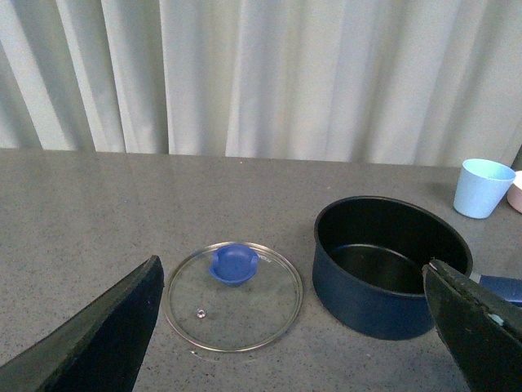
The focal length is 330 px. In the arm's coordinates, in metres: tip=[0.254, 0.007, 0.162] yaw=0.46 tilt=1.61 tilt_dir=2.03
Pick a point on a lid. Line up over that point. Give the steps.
Lid: at (223, 318)
Where the gripper would land: below the picture
Offset right in the picture ≈ -0.043 m
Offset up in the picture ≈ 0.185 m
Picture right, in the arm's axes = (cos(yaw), sin(yaw)) = (cos(0.46), sin(0.46)) = (0.896, 0.444)
Picture up, in the arm's axes = (-sin(yaw), cos(yaw)) = (-0.444, 0.896)
Move = offset right × picture right + offset up × picture up = -0.043 × (0.896, 0.444) + 0.185 × (-0.444, 0.896) = (-0.121, 0.147) m
New position = tip + move = (0.254, 0.007) + (-0.121, 0.147) = (0.133, 0.154) m
Distance to move = √((-0.121)² + 0.147²) = 0.190 m
Lined up before the move (within 0.02 m)? 0.190 ≥ 0.02, so no
